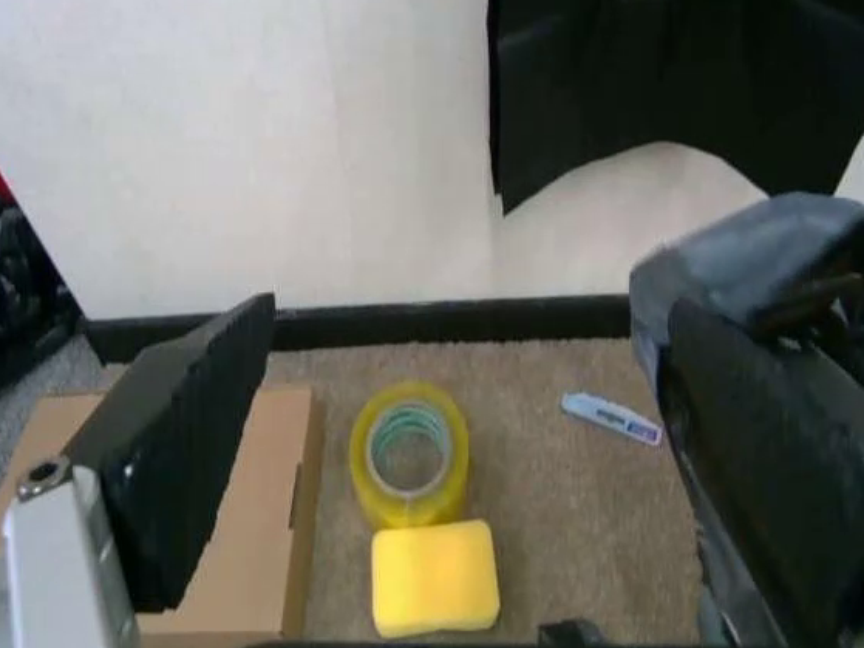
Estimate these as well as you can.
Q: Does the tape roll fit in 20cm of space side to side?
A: Yes
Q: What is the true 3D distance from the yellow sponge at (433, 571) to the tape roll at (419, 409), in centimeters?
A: About 12.7cm
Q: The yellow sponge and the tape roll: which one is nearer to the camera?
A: The yellow sponge
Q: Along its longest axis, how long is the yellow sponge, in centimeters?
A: About 11.0cm
